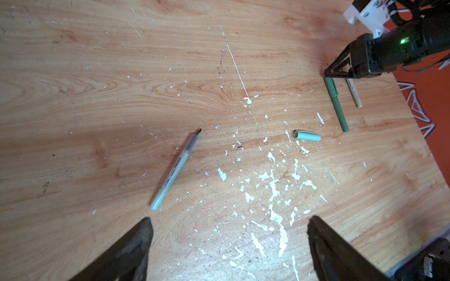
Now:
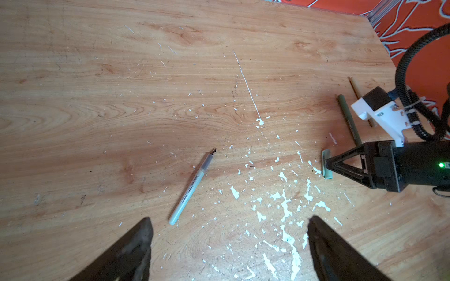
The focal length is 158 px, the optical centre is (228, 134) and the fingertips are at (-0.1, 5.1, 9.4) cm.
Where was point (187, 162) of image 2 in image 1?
[169, 143]
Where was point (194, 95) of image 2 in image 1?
[176, 70]
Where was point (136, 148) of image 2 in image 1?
[109, 129]
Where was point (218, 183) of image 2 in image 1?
[203, 165]
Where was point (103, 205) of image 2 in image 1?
[72, 193]
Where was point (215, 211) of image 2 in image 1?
[201, 194]
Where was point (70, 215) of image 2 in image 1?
[30, 205]
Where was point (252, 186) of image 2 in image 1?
[240, 167]
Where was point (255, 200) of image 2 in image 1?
[242, 181]
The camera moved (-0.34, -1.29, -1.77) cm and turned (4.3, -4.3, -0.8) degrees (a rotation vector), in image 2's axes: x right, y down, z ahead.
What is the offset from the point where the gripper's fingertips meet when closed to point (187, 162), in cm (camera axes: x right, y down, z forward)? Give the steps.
In image 1: (169, 143)
Lens distortion: small
Corrected for the turn = (169, 143) rotated by (-4.3, 4.3, 0.8) degrees = (182, 154)
Shift in y = 154 - 162 = -8 px, too small to triangulate
Depth ~ 26.2 cm
Right of the camera ~ -6.8 cm
Down from the camera ~ 4.2 cm
From the fingertips = (right, down, depth) - fingertips = (-6.8, 4.2, 26.2) - (-0.1, 5.1, 9.4) = (-6.7, -0.9, 16.8) cm
Would closing now pinch that exact spot? no
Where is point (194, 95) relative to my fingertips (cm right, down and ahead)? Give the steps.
In image 1: (176, 70)
Lens distortion: small, but non-square pixels can throw off triangulation
Depth ~ 30.7 cm
Right of the camera ~ -6.6 cm
Down from the camera ~ -7.2 cm
From the fingertips = (right, down, depth) - fingertips = (-6.6, -7.2, 30.7) - (-0.1, 5.1, 9.4) = (-6.5, -12.3, 21.3) cm
Would closing now pinch that exact spot? no
